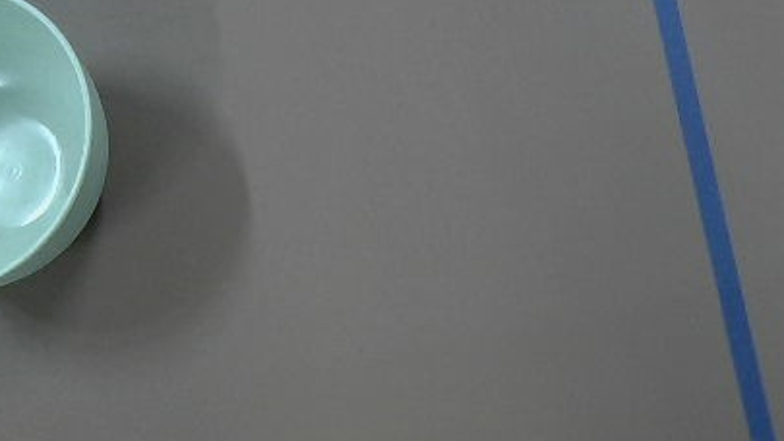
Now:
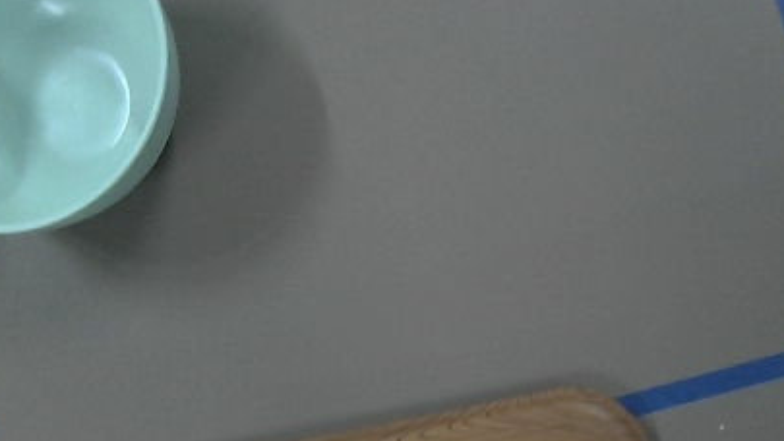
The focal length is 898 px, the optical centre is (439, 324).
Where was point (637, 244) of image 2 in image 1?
[530, 357]
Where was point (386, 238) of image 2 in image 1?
[292, 328]
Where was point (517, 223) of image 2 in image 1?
[418, 325]
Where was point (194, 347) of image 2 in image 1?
[99, 416]
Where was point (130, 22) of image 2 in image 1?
[67, 103]
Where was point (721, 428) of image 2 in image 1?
out of view
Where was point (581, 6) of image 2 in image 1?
[497, 125]
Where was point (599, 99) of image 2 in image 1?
[506, 214]
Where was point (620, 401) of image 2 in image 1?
out of view
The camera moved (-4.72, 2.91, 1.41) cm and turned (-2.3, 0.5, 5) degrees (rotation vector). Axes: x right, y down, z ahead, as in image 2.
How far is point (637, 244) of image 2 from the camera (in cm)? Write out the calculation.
Same point in image 1: (530, 357)
Lens distortion: small
Without the rotation = (530, 357) rotated by (2.3, -0.5, -5) degrees = (523, 313)
Shift in x = 523 - 637 = -114 px
Pixels from centre = 523 - 439 = 84 px
Depth = (focal length * move right - pixels from centre * move ahead) / shift = (898 * (-4.72) - 84 * 1.41) / (-114) = (-4238.56 - 118.44) / (-114) = -4357 / (-114) = 38.2 cm
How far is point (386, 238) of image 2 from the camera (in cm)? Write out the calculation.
Same point in image 1: (292, 328)
Lens distortion: small
Without the rotation = (292, 328) rotated by (2.3, -0.5, -5) degrees = (283, 305)
Shift in x = 283 - 386 = -103 px
Pixels from centre = 283 - 439 = -156 px
Depth = (focal length * move right - pixels from centre * move ahead) / shift = (898 * (-4.72) - (-156) * 1.41) / (-103) = (-4238.56 - (-219.96)) / (-103) = -4018.6 / (-103) = 39.0 cm
